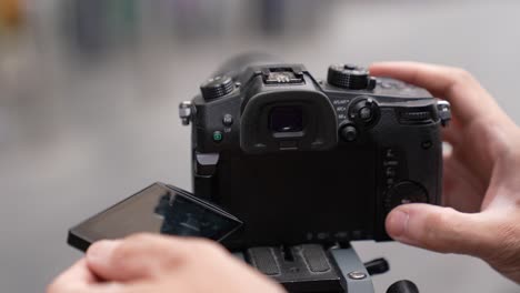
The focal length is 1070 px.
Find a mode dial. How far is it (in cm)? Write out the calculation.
Location: (350, 77)
Edge pixels: (328, 73), (375, 82)
Size in pixels = sqrt((375 - 328)^2 + (82 - 73)^2) = 48 px
True size ≈ 2.4 cm
Depth = focal length * true size / size in pixels = 1070 * 2.4 / 48 = 53.5 cm
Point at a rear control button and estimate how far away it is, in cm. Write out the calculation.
Location: (405, 194)
Edge pixels: (386, 199), (425, 190)
Size in pixels = sqrt((425 - 386)^2 + (199 - 190)^2) = 40 px
True size ≈ 2.1 cm
Depth = focal length * true size / size in pixels = 1070 * 2.1 / 40 = 56.2 cm
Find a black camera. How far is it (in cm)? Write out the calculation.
Location: (312, 151)
Edge pixels: (192, 144), (441, 155)
Size in pixels = sqrt((441 - 192)^2 + (155 - 144)^2) = 249 px
True size ≈ 12.8 cm
Depth = focal length * true size / size in pixels = 1070 * 12.8 / 249 = 55.0 cm
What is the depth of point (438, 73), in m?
0.655
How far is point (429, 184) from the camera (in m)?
0.566
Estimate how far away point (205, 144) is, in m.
0.540
